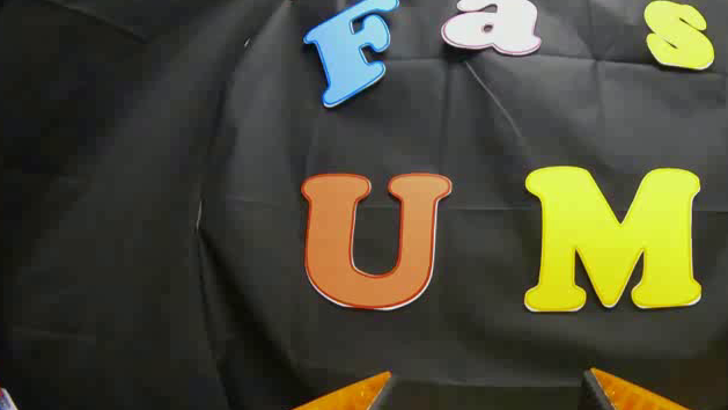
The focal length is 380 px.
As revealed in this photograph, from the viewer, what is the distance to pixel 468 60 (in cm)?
73.2

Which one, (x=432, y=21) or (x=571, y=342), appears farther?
(x=432, y=21)

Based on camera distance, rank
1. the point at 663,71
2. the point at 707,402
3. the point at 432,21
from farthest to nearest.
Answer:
the point at 432,21 > the point at 663,71 > the point at 707,402

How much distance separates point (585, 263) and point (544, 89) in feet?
1.326

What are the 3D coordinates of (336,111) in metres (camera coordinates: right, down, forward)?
(-0.074, -0.237, 0.827)

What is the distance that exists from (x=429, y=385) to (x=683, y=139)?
2.419ft

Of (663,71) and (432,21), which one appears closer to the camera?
(663,71)

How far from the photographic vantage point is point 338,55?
86.5 centimetres

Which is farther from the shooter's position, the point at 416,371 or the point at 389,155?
the point at 389,155

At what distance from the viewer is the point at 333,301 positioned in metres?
0.714

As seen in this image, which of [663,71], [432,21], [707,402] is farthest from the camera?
[432,21]

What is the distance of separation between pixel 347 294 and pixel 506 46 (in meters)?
0.683

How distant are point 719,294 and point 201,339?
3.471 feet

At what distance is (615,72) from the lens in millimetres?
597

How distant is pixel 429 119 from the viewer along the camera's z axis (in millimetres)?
737

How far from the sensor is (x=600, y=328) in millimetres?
508

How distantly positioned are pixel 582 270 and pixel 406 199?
1.183 feet

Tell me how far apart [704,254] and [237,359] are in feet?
3.285

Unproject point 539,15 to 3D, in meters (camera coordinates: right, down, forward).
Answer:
(0.365, -0.525, 0.703)

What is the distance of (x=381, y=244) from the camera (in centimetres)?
71.2

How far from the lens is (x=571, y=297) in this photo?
54.0 centimetres

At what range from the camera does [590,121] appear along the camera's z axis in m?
0.594

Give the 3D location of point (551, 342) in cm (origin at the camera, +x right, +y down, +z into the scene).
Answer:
(30.9, 27.4, 53.8)
